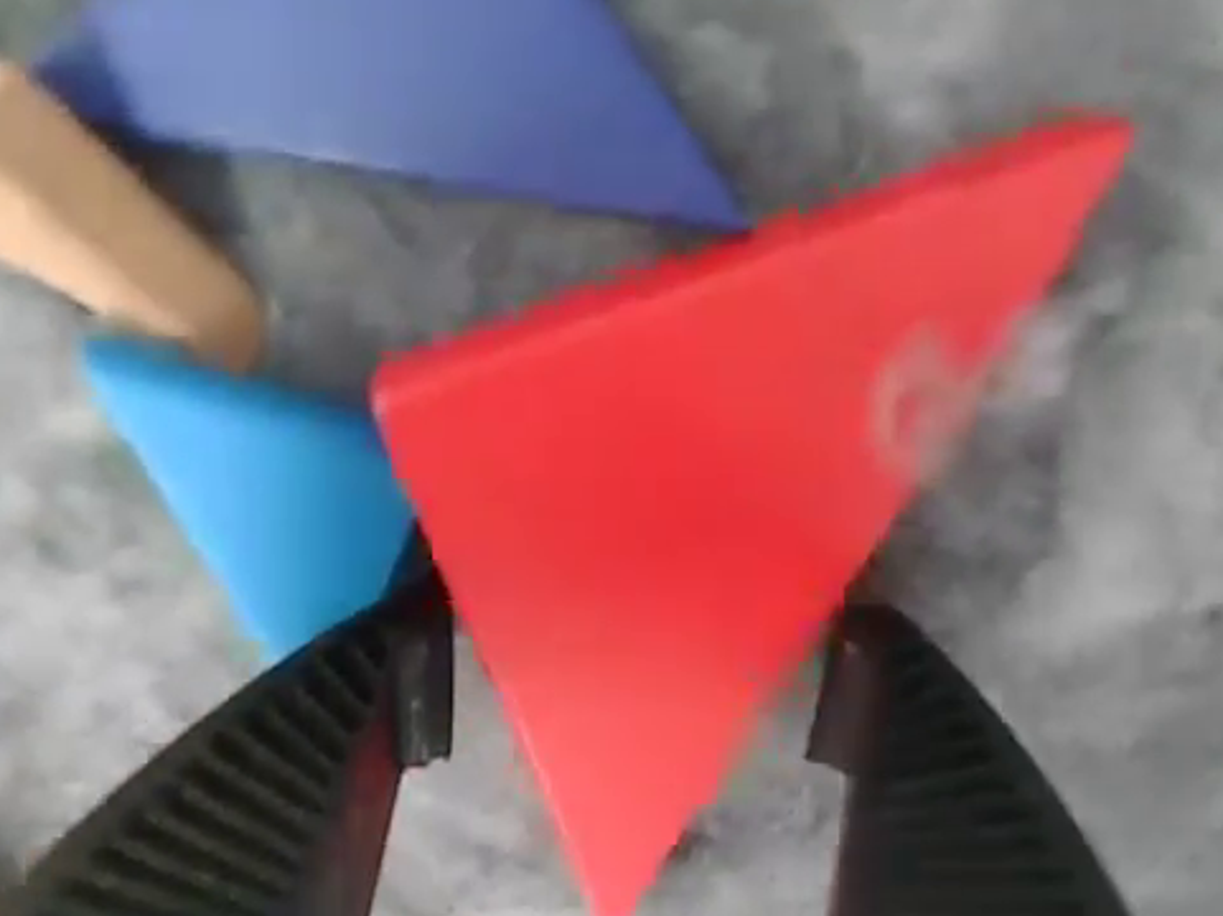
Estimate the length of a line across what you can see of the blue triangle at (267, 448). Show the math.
Actual size ≈ 1.8 cm
Edges: (171, 510), (336, 405)
Apparent size = √((336 - 171)² + (510 - 405)²) = 196 px
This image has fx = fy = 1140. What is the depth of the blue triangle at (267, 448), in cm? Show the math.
Depth = focal length · actual size / apparent size = 1140 · 1.8 / 196 = 10.5 cm
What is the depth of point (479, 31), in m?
0.096
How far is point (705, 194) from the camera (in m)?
0.101
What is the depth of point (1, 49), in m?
0.105
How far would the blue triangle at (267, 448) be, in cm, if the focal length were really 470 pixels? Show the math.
Depth = focal length · actual size / apparent size = 470 · 1.8 / 196 = 4.3 cm
